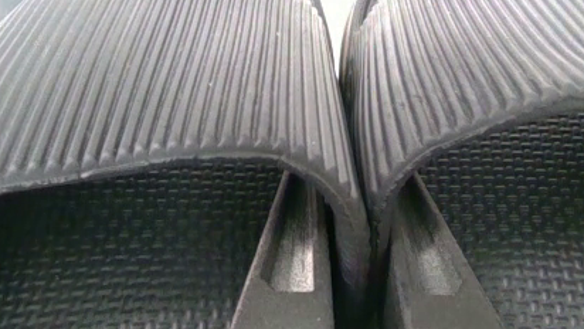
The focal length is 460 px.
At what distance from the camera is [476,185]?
12.3 centimetres

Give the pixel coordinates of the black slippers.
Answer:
(146, 77)

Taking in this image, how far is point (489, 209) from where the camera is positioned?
0.397 feet

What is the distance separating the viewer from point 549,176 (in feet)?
0.426

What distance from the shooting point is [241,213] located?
117 mm

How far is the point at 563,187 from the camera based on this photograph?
128 mm
